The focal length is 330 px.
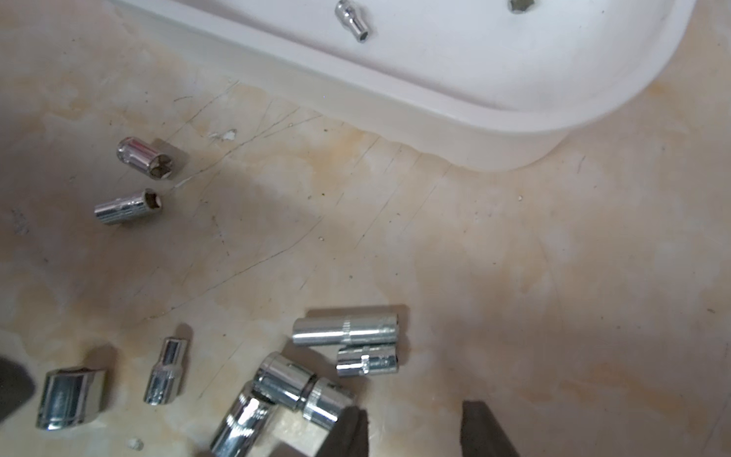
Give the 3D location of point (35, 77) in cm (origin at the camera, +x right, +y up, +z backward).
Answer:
(-18.8, 8.1, -22.3)

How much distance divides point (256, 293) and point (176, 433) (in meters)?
0.069

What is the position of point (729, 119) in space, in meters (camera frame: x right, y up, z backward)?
(0.171, 0.048, -0.135)

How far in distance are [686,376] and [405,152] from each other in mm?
155

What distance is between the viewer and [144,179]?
0.194 meters

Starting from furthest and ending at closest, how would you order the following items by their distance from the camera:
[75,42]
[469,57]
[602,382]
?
[75,42] > [469,57] > [602,382]

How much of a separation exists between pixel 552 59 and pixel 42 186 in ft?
0.906

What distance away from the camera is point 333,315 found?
15.5cm

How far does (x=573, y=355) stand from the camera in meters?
0.132

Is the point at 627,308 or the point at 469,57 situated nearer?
the point at 627,308

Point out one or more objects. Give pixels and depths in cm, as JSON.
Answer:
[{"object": "sockets", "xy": [344, 332], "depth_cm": 14.7}]

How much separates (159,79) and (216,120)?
4.4 centimetres

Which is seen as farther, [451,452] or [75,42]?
[75,42]

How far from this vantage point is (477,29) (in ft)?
0.547

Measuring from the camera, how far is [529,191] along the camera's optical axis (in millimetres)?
149

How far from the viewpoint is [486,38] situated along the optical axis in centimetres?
16.5

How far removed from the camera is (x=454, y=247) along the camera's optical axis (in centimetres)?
15.2

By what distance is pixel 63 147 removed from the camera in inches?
8.23
